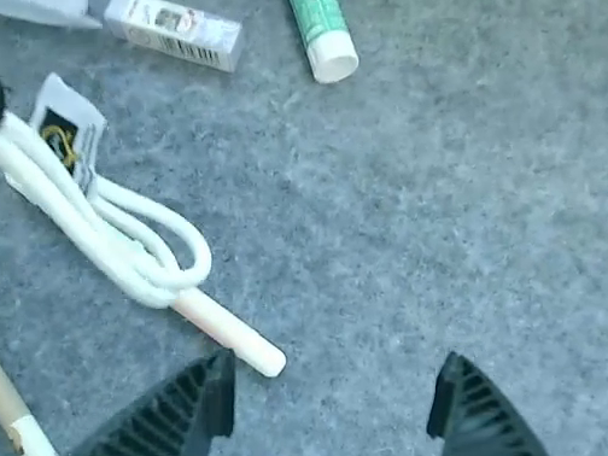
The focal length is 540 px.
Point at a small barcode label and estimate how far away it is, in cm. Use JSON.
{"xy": [171, 29], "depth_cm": 23.4}
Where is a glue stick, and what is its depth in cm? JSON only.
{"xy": [315, 18], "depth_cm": 23.0}
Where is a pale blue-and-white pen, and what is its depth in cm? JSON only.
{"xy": [233, 334], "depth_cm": 20.8}
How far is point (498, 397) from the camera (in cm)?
10.9
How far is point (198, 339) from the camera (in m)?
0.217
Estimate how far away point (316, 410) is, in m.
0.210
